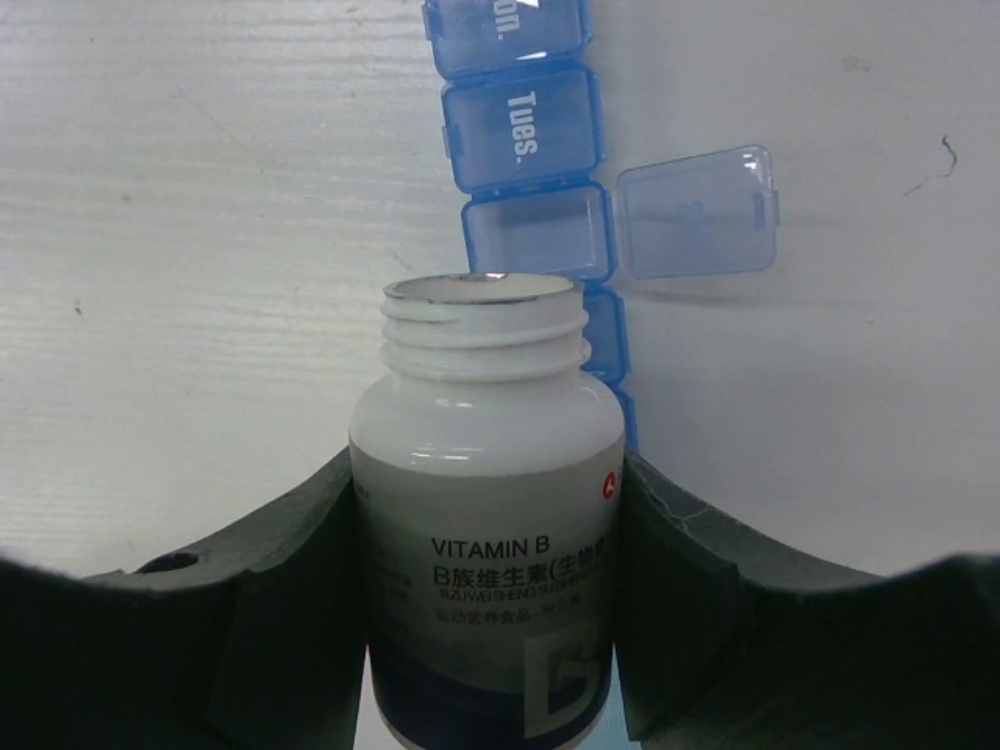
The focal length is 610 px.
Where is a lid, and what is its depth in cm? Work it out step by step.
Position in the image: (477, 38)
Endpoints: (428, 39), (589, 39)
Span in the image = 589 - 428 = 161 px
True span: about 3.9 cm
Depth = focal length * true span / span in the image = 610 * 3.9 / 161 = 14.8 cm
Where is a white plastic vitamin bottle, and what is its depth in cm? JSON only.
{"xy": [488, 444], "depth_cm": 9.0}
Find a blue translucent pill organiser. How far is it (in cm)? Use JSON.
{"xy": [522, 97], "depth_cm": 15.0}
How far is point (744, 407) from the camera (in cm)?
19.0
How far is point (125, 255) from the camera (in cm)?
18.8
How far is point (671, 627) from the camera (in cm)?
8.3
